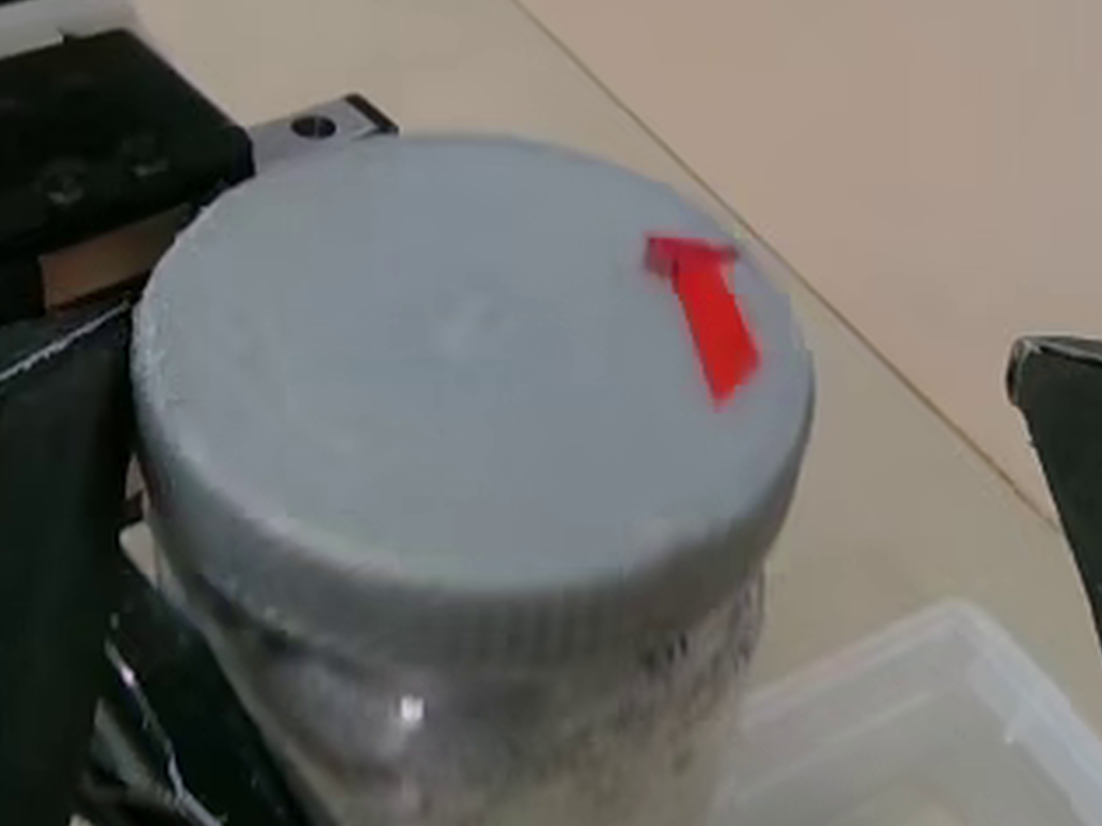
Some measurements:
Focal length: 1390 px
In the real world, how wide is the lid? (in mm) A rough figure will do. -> 46
